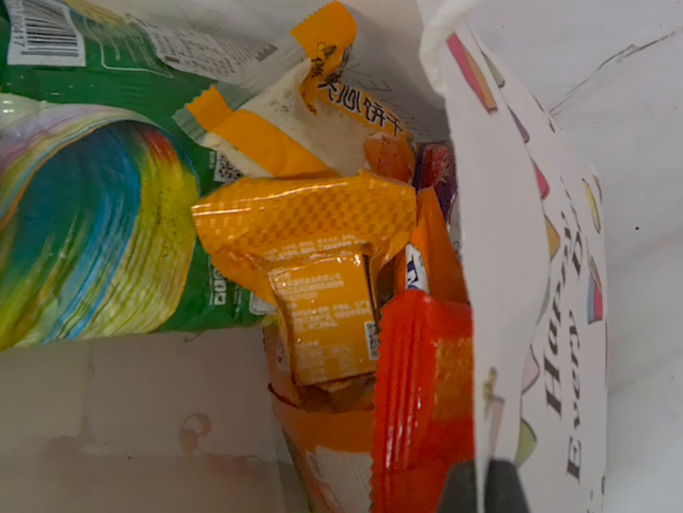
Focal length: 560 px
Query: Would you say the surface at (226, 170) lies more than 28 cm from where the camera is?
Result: No
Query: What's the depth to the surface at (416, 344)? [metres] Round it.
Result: The depth is 0.15 m.
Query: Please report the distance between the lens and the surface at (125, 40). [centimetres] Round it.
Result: That's 20 cm.
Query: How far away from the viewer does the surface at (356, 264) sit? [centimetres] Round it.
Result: Depth: 19 cm.
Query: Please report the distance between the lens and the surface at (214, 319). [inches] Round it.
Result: Its depth is about 8 in.
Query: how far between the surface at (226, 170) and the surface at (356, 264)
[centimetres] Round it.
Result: Looks like 5 cm.
